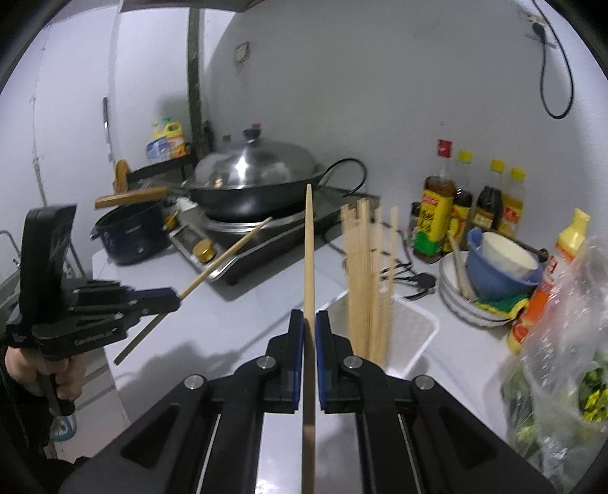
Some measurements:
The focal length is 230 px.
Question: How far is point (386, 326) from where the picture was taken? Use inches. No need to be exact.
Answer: 8 inches

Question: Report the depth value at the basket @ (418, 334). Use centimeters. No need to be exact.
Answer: 21 centimeters

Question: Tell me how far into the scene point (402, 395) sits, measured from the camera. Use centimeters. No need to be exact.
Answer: 6 centimeters

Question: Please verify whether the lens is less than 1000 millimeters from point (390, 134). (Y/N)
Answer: Y

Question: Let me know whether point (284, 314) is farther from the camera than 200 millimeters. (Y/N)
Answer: Y

